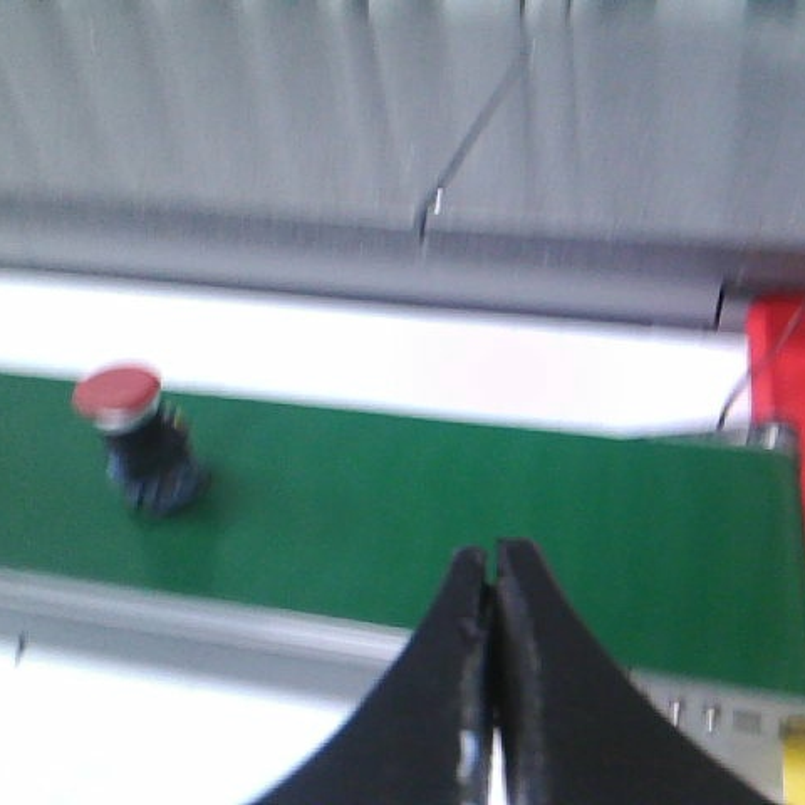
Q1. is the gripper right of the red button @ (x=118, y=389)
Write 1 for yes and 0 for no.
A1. 1

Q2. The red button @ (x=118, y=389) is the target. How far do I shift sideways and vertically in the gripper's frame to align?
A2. left: 0.179 m, down: 0.071 m

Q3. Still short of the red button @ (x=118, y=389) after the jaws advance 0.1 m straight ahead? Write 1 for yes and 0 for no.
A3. 1

